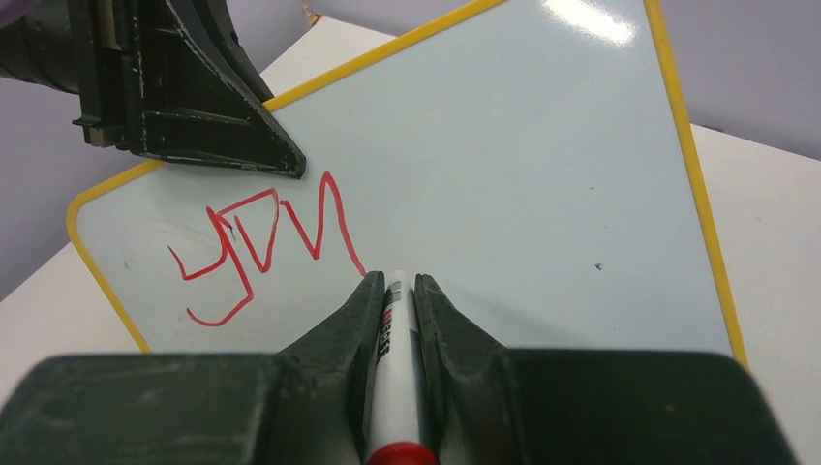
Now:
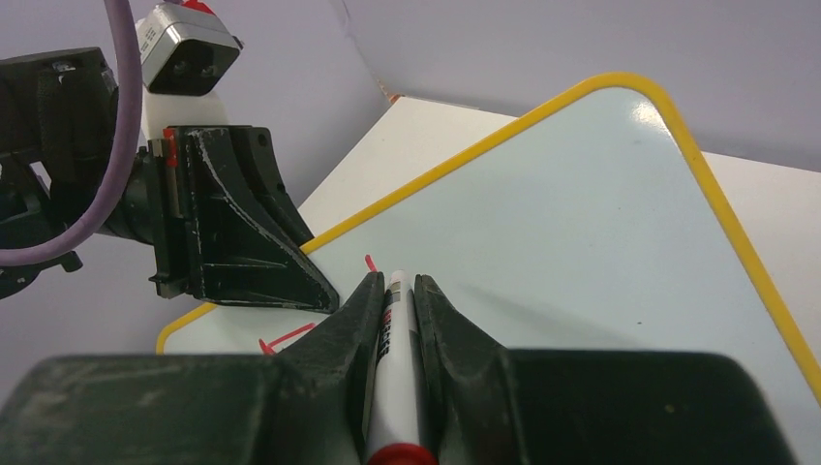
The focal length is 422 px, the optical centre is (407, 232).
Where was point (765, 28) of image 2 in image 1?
out of view
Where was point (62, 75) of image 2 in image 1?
moved
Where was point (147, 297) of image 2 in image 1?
[14, 204]
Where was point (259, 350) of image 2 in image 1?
[225, 217]
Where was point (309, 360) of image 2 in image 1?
on the gripper
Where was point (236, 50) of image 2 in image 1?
out of view
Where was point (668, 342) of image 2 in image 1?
[601, 199]
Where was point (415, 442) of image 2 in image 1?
on the gripper
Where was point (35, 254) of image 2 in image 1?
moved
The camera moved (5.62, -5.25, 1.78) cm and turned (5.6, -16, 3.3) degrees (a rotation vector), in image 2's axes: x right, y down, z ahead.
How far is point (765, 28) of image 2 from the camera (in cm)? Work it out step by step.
Same point in image 1: out of view, so can't triangulate
Depth by eye ≈ 31.1 cm
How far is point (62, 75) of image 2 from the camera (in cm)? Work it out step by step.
Same point in image 1: it moved, so can't triangulate
Depth by eye ≈ 23.1 cm
